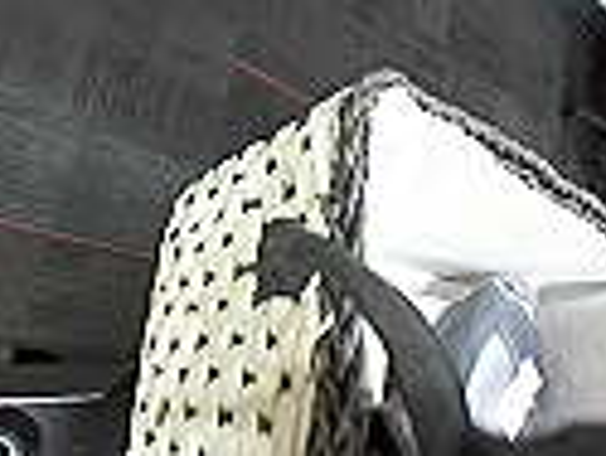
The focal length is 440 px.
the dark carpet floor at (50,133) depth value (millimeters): 731
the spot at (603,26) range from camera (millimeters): 1852
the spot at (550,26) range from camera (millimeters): 1706
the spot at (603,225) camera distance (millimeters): 334
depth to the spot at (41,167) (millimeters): 720
